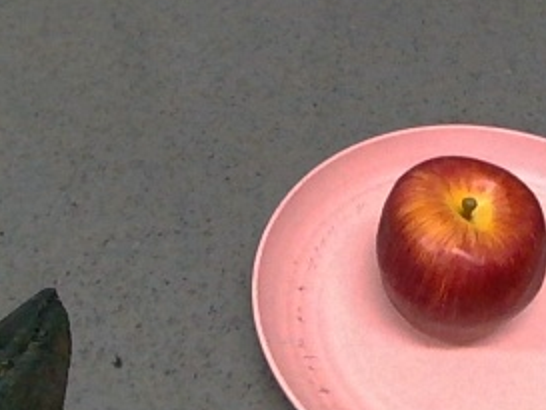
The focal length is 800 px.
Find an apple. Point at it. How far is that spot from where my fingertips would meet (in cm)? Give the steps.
Where the fingertips would meet: at (397, 316), depth ≈ 10.2 cm
Apple: at (463, 239), depth ≈ 34.2 cm
Ahead = object depth - fingertip depth = 34.2 - 10.2 = 24.0 cm
Right of the fingertips ≈ 5.2 cm
Down from the fingertips ≈ 1.0 cm
Total distance = √(ahead² + right² + down²) = √(24.0² + 5.2² + 1.0²) = 24.6 cm
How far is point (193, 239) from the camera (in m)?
0.44
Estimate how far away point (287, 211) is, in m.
0.42
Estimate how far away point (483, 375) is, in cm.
37.2
